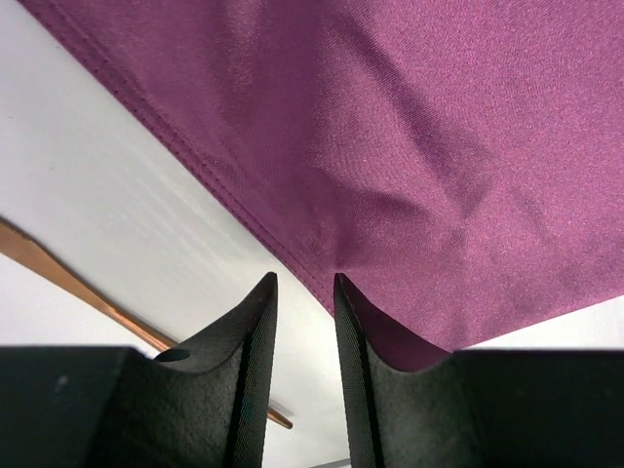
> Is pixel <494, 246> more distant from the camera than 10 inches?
No.
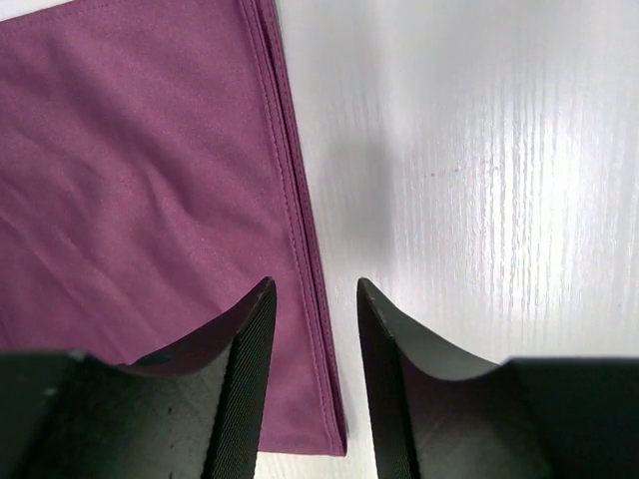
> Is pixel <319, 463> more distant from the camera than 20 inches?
No.
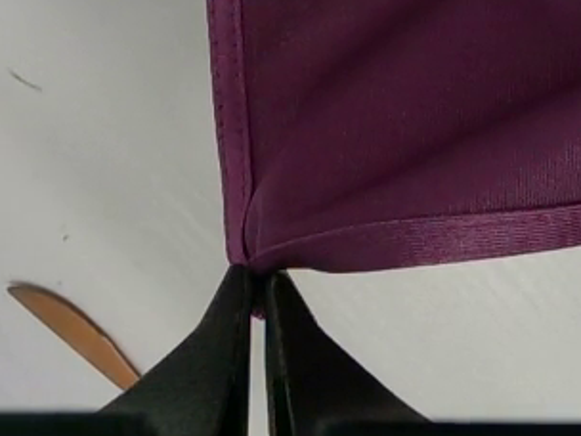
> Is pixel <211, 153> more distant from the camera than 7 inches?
Yes.
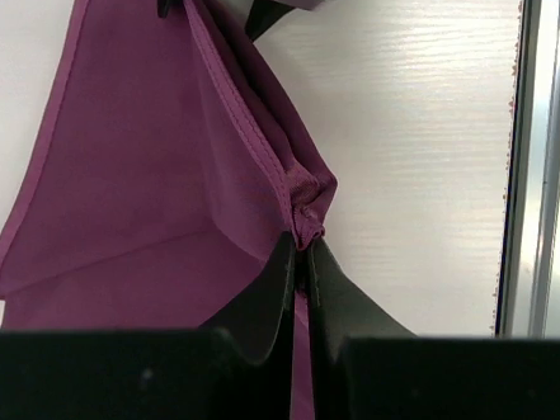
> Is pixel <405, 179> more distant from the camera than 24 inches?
No.
